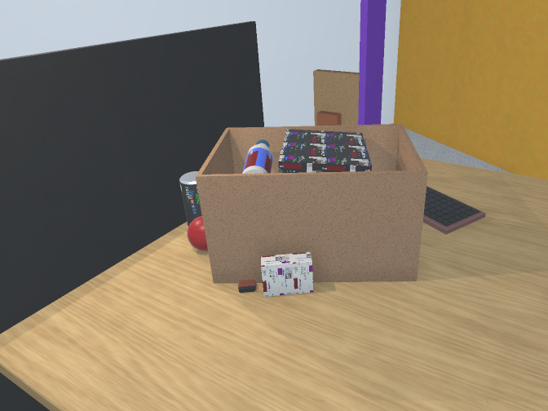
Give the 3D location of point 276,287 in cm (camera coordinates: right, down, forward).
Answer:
(0.4, 14.6, 77.2)

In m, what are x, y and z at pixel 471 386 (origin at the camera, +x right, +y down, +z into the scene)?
(0.272, 0.249, 0.576)

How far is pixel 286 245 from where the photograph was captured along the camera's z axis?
77.4 centimetres

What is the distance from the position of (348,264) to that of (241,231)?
202mm

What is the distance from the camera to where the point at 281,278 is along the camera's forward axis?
76.4cm

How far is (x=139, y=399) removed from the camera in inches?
24.13

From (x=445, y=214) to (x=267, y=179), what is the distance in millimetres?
470

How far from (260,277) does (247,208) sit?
147 mm

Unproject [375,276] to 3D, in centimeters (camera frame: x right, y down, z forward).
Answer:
(18.7, 13.2, 78.8)

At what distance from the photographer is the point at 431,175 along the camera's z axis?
1.187m

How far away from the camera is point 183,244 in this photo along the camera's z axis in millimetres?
963

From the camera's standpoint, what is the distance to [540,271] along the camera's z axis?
2.553ft

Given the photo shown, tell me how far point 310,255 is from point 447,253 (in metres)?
0.301

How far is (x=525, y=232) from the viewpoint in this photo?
0.901 metres

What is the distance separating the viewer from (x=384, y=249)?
2.489 feet

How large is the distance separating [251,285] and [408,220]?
0.303 meters

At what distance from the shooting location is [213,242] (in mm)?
786

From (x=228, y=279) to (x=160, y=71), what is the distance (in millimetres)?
667
